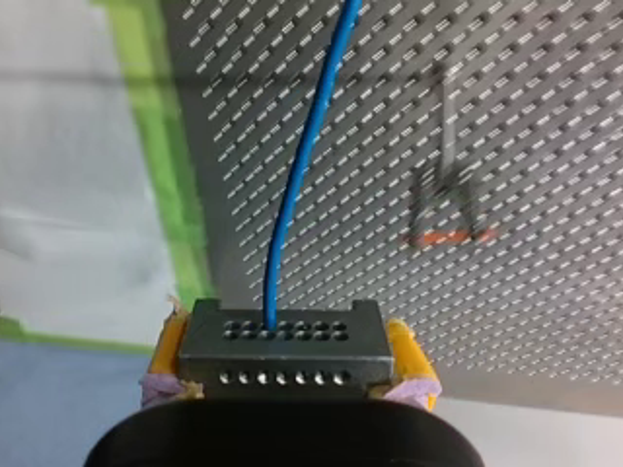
Input: Can you tell how far pixel (x=326, y=160) is from the camera?
Output: 471 millimetres
Input: Which sits closer to the camera, pixel (x=94, y=359) or pixel (x=119, y=228), in this frame?
Output: pixel (x=119, y=228)
Input: Does pixel (x=12, y=265) appear closer to the camera than pixel (x=39, y=395) in this picture? Return a boolean.
Output: true
